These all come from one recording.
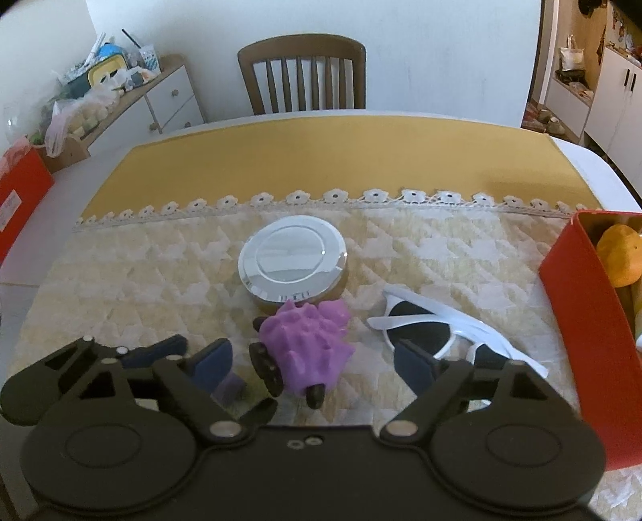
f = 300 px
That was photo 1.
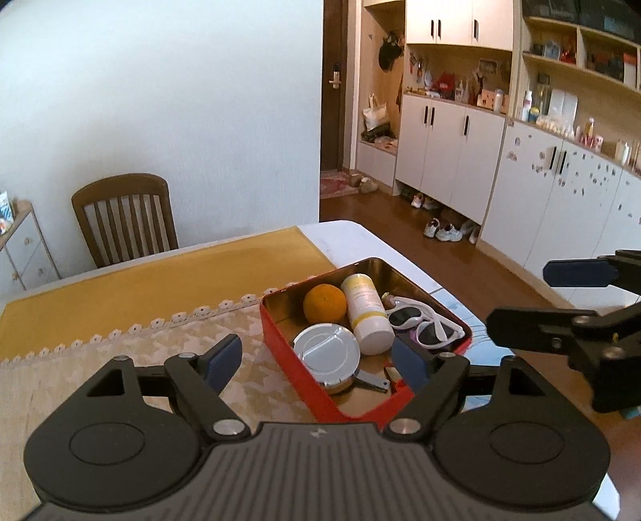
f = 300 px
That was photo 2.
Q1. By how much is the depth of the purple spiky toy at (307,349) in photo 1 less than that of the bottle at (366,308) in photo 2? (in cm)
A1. 20.0 centimeters

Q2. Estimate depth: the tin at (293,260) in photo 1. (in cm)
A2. 19.8 centimeters

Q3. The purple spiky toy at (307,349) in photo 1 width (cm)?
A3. 5.1 centimeters

